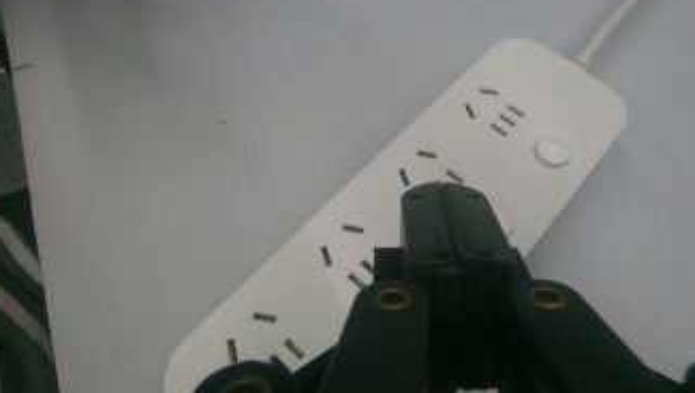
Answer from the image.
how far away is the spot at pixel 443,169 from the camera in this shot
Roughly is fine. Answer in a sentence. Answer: The scene depth at the spot at pixel 443,169 is 0.18 metres.
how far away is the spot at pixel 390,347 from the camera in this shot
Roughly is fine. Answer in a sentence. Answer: The scene depth at the spot at pixel 390,347 is 0.06 metres.
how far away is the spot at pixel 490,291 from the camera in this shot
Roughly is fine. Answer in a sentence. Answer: The scene depth at the spot at pixel 490,291 is 0.07 metres.
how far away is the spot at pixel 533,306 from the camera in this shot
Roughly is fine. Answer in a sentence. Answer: The scene depth at the spot at pixel 533,306 is 0.06 metres.
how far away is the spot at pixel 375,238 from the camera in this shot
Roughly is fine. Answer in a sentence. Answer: The scene depth at the spot at pixel 375,238 is 0.17 metres.
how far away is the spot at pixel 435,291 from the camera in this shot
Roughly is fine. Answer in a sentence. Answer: The scene depth at the spot at pixel 435,291 is 0.07 metres.
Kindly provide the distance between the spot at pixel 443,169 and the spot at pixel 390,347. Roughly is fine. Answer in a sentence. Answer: The Euclidean distance from the spot at pixel 443,169 to the spot at pixel 390,347 measures 0.13 metres.
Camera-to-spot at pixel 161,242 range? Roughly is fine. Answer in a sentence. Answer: The spot at pixel 161,242 has a depth from the camera of 0.20 metres.
